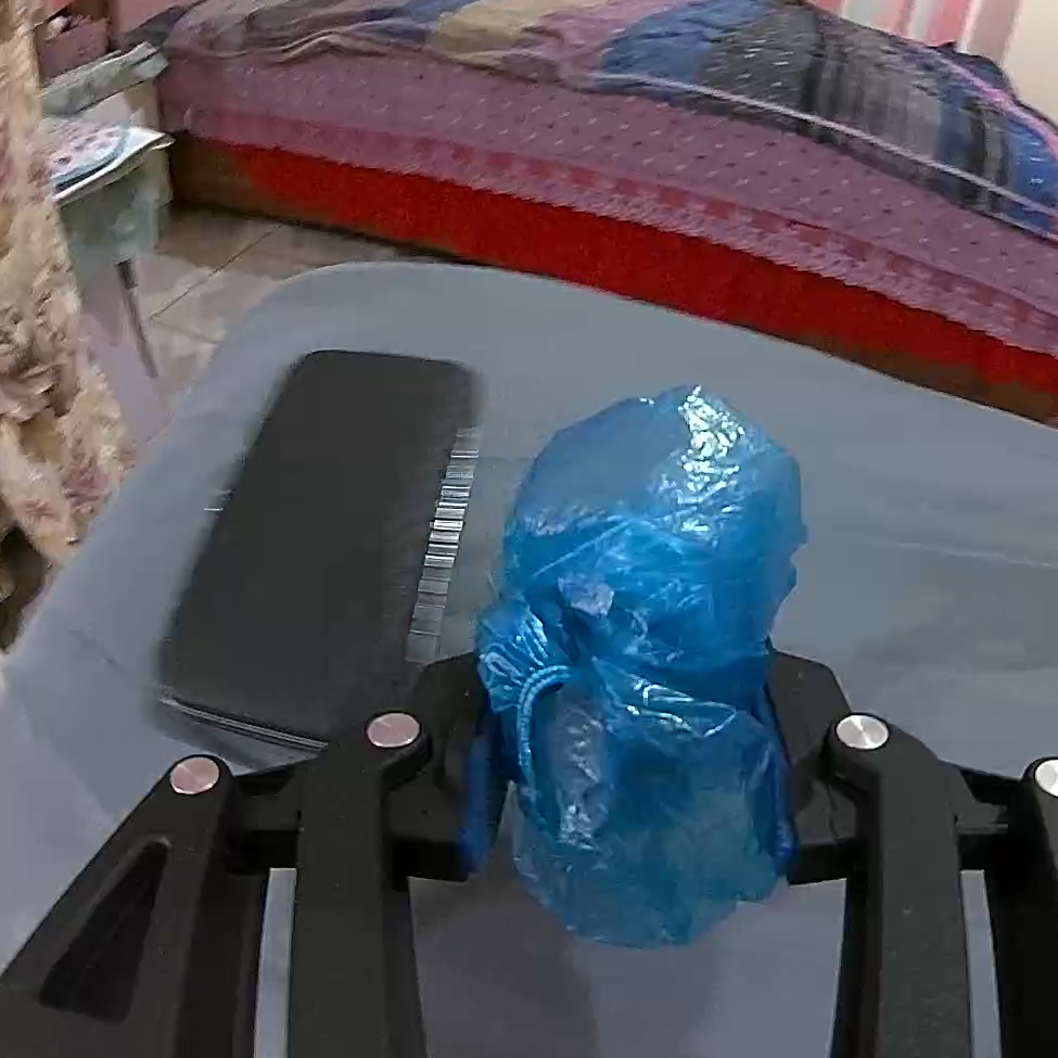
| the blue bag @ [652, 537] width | 0.040 meters. |
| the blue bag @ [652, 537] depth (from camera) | 0.087 meters. |
